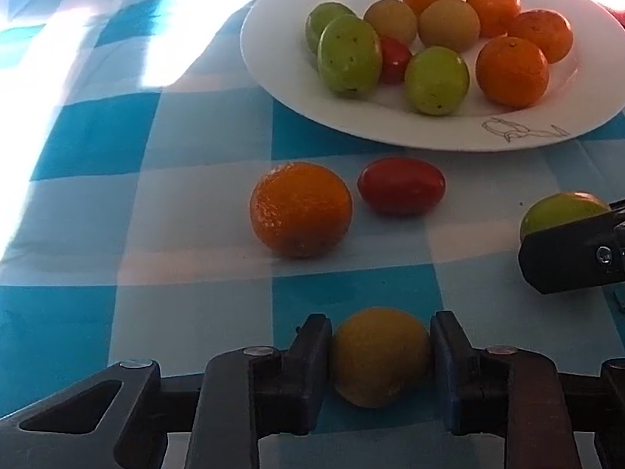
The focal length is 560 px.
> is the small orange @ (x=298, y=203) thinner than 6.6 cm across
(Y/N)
Y
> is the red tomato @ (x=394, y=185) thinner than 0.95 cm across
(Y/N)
N
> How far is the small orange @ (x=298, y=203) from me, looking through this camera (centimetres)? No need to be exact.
Roughly 18 cm from the viewpoint.
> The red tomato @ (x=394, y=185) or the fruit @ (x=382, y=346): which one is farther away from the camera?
Farther: the red tomato
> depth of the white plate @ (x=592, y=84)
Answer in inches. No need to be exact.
That's 10 in.
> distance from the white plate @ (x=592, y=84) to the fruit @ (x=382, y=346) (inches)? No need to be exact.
7 in
